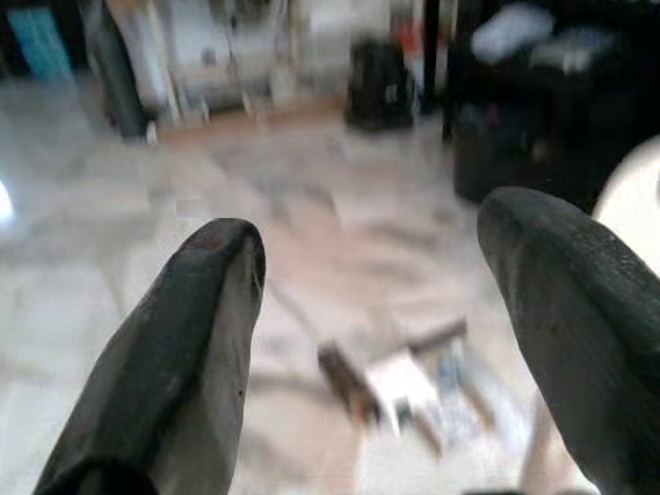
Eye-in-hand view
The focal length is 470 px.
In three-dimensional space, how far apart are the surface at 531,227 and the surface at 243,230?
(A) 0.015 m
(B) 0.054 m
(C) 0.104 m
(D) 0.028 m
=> (B) 0.054 m
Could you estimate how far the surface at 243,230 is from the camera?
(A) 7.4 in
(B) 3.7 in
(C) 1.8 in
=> (B) 3.7 in
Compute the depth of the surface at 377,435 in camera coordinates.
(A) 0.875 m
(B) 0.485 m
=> (A) 0.875 m
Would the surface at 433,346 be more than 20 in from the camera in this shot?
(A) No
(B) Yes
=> (B) Yes
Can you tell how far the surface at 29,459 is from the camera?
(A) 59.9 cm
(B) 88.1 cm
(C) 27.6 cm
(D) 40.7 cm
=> (B) 88.1 cm
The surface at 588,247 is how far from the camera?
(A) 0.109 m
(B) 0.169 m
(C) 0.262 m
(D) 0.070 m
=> (D) 0.070 m
